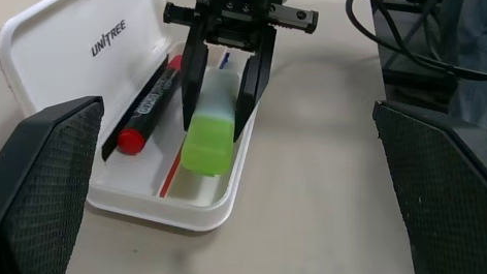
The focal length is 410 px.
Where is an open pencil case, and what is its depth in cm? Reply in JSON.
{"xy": [94, 44], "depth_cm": 23.8}
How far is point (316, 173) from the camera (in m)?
0.262
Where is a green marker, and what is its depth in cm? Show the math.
Position in the image: (209, 124)
Edges: (191, 118), (234, 125)
Apparent size = sqrt((234 - 191)^2 + (125 - 118)^2) = 44 px
Physical size: about 2.5 cm
Distance from the camera = focal length * physical size / apparent size = 410 * 2.5 / 44 = 23.3 cm
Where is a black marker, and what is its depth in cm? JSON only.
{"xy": [147, 111], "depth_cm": 25.2}
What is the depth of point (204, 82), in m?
0.274
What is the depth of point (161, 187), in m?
0.232
